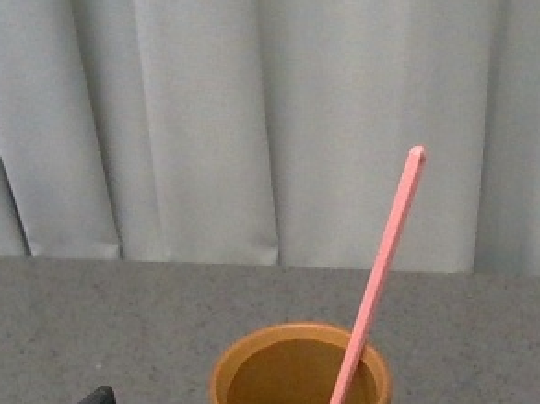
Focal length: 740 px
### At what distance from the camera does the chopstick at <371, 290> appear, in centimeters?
Approximately 33.4 centimeters.

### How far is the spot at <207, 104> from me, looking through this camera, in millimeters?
570 millimeters from the camera.

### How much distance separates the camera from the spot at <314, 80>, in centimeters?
About 58.0 centimeters.

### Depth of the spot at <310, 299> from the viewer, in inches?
About 23.4 inches from the camera.

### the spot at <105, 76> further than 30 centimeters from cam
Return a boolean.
true

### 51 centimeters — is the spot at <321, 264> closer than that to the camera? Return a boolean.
false

